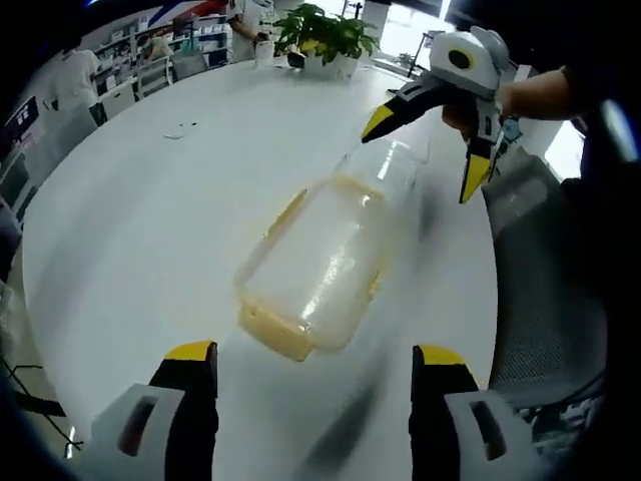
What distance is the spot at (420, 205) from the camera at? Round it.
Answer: 0.27 m
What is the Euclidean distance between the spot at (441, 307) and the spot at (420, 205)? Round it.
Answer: 0.14 m
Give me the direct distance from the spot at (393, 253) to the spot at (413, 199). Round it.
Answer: 0.11 m
